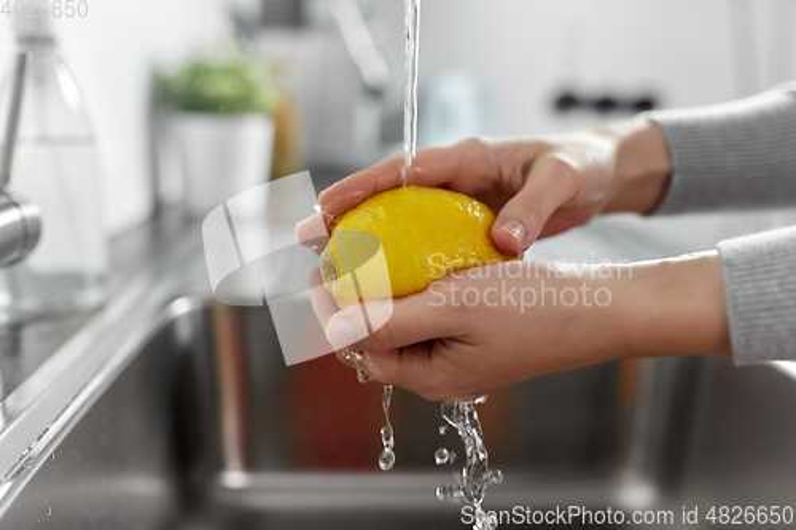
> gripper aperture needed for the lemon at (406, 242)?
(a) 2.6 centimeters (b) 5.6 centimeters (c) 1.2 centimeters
b
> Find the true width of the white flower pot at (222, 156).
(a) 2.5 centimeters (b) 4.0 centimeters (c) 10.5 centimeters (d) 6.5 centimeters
c
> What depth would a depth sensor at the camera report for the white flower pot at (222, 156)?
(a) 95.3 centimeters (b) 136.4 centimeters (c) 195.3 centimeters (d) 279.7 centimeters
a
